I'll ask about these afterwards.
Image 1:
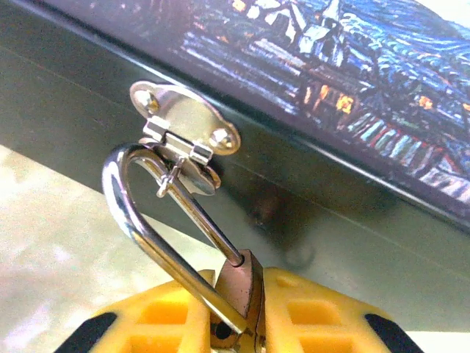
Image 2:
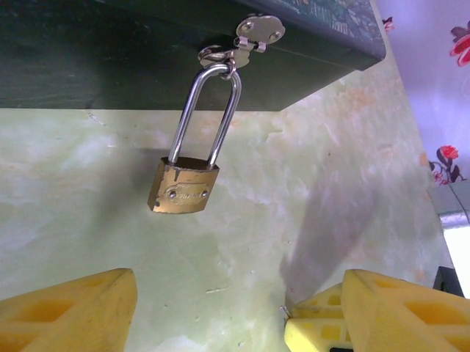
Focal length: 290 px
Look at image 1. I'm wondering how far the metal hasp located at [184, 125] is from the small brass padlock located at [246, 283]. Roughly 47 millimeters
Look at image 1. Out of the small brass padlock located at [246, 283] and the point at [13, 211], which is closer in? The small brass padlock located at [246, 283]
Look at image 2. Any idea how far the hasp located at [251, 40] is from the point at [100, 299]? Roughly 97 millimeters
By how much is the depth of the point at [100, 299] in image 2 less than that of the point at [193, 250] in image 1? 51 millimeters
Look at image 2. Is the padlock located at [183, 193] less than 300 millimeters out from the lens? Yes
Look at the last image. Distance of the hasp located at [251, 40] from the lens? Roughly 107 millimeters
